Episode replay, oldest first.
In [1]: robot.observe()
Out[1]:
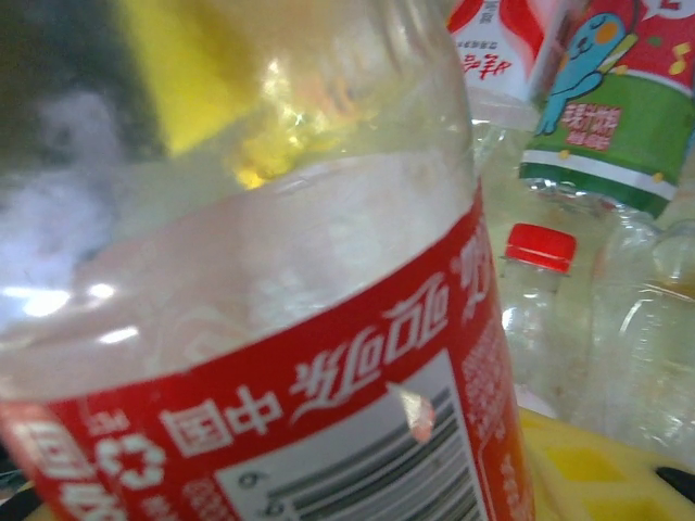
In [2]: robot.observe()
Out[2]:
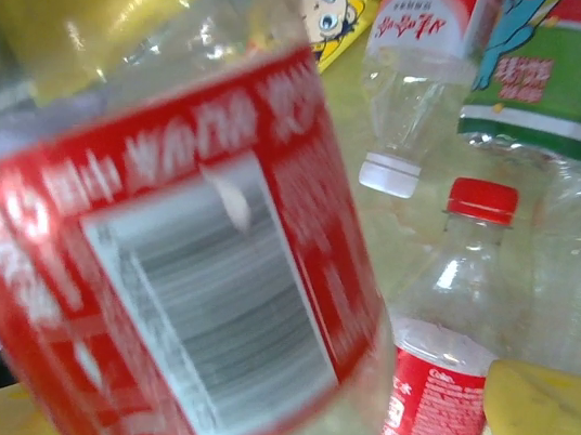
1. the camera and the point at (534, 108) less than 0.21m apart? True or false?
True
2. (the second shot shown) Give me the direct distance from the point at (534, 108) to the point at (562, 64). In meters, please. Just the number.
0.018
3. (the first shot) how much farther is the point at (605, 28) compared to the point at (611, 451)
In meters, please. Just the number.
0.099
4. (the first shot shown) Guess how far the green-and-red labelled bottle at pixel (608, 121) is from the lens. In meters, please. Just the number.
0.161
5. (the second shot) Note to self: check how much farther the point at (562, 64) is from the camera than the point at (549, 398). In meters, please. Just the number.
0.089
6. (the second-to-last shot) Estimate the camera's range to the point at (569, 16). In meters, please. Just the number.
0.187
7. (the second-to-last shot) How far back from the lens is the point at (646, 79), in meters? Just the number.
0.156
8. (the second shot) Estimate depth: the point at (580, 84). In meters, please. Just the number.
0.160
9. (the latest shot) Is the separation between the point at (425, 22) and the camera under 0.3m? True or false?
True
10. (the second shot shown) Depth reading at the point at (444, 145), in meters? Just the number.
0.253
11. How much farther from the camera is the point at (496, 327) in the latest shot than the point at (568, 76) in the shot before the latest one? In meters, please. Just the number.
0.045
